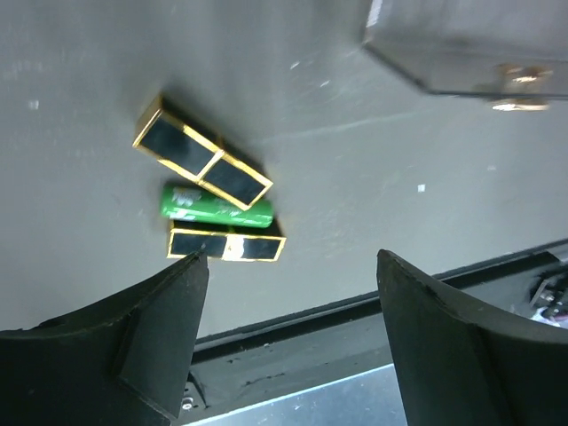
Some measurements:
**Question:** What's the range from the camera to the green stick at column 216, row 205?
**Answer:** 209 millimeters

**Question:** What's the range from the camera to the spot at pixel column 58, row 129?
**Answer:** 174 millimeters

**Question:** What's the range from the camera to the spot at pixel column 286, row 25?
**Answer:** 171 millimeters

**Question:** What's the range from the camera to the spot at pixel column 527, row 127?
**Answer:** 258 millimeters

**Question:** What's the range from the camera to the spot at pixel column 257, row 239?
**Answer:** 226 millimeters

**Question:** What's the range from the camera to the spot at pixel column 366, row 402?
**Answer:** 503 millimeters

